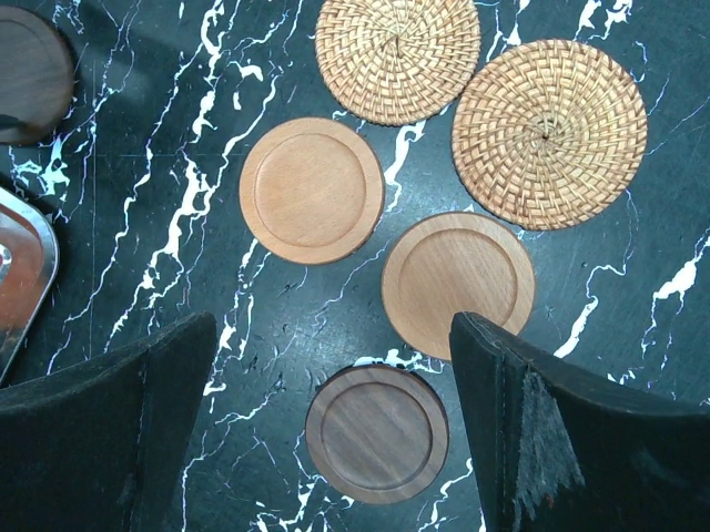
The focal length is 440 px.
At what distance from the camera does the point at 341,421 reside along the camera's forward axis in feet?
0.898

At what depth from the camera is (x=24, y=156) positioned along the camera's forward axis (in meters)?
0.296

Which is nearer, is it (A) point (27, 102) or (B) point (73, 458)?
(B) point (73, 458)

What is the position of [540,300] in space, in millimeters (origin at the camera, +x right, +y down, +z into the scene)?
(110, 18, 260)

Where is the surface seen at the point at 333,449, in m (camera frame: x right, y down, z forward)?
(-0.014, 0.114, 0.276)

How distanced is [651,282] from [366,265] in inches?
6.57

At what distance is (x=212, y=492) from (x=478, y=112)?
0.981 feet

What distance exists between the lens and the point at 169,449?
0.357 ft

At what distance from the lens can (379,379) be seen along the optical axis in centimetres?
26.7

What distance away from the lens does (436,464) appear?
26.7cm

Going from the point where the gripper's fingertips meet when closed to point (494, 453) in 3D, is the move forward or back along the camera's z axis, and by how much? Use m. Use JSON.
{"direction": "back", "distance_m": 0.043}

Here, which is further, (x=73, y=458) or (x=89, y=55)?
(x=89, y=55)

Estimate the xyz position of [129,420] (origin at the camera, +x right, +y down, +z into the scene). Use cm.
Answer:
(-4.6, 3.1, 8.8)

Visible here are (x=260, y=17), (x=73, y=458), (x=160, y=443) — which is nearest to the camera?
(x=73, y=458)

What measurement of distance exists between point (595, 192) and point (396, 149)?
0.117 meters

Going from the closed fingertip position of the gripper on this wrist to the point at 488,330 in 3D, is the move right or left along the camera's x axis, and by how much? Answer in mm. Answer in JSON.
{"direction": "right", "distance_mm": 45}

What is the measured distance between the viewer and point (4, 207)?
290 millimetres

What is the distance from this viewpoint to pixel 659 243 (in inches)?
9.81

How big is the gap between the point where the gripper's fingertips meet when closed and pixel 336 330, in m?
0.129

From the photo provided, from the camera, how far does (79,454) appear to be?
72mm

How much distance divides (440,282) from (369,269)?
4.4 centimetres

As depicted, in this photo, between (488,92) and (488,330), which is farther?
(488,92)

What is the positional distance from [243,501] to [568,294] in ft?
0.818

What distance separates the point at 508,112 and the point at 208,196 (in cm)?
19.1

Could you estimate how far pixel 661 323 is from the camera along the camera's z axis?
9.91 inches

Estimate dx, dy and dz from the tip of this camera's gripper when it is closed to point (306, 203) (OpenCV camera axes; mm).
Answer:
(-22, -58, 118)

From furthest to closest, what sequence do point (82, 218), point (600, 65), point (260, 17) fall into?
point (82, 218) → point (260, 17) → point (600, 65)
